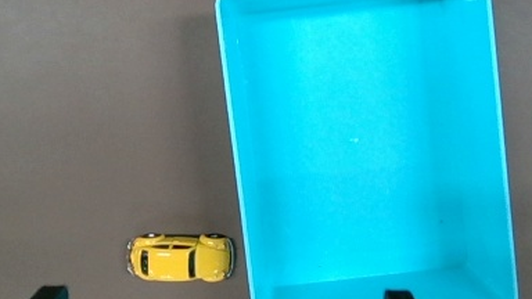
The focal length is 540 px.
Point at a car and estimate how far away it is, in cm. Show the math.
Pixel: (180, 259)
Edge pixels: (128, 258), (234, 258)
Span in the image = 234 - 128 = 106 px
Real span ≈ 11.3 cm
Depth = focal length * real span / span in the image = 540 * 11.3 / 106 = 57.6 cm
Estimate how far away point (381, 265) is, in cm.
57.5
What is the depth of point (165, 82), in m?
0.573
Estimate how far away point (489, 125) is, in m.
0.452
